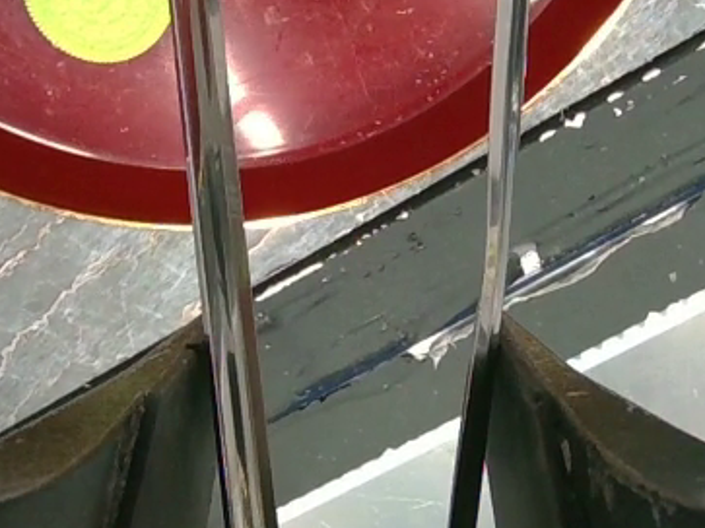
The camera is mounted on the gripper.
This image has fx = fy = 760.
> How far off is the spot at (412,379) from whoever took this picture in inches?
13.7
> How far off is the spot at (331,474) from whoever took this picture in inches?
14.9
> How far off is the spot at (261,482) from whoever took this picture in inches?
5.1
> How far off is the spot at (426,462) from whoever took this picture in inches?
15.2
> How far off is the spot at (678,459) from whoever took this picture in inches?
3.1
> How far off is the spot at (467,99) from whoever took this picture in inches?
10.4
> How far is the spot at (562,255) from where the picture was taken in inches?
12.6
